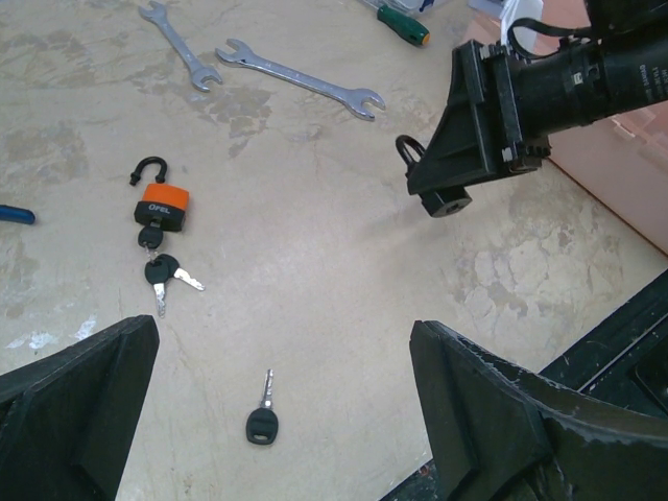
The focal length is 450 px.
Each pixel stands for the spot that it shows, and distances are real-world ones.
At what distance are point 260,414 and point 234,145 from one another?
295 millimetres

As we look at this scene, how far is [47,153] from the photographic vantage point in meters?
0.446

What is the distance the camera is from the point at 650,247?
576 mm

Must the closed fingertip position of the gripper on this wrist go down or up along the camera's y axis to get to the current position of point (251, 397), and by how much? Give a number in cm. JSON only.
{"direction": "down", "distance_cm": 10.1}

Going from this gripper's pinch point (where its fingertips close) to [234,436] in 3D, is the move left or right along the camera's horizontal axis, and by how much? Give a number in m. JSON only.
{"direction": "left", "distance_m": 0.066}

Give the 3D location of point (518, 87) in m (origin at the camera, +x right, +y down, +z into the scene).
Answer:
(0.135, -0.120, 0.337)

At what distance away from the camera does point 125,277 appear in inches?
15.96

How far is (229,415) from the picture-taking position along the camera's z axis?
372mm

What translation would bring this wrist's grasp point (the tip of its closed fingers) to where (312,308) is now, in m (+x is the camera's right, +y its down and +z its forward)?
(-0.004, 0.031, 0.287)

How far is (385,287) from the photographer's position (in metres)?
0.464

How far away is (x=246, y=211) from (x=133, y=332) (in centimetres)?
35.3

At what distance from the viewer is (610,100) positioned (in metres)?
0.315

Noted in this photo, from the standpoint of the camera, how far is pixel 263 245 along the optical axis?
45.4 cm

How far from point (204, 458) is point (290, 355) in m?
0.112

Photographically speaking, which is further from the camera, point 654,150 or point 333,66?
point 333,66

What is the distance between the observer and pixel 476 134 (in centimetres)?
34.5

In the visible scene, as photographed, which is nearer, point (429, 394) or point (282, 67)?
point (429, 394)

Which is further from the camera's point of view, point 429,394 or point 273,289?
point 273,289

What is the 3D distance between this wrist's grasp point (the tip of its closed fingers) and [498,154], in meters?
0.269

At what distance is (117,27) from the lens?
0.553m

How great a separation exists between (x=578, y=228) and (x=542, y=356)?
18.8 centimetres

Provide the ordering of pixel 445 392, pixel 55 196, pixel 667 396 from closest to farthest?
pixel 445 392, pixel 55 196, pixel 667 396

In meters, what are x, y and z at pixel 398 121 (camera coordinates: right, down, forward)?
(0.081, -0.165, 0.583)

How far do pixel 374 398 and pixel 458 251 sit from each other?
0.195m

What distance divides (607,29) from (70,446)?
352 mm

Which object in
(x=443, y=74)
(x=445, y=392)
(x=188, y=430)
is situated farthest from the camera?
(x=443, y=74)

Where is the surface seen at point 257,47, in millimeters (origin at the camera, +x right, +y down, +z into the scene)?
(-103, -270, 591)
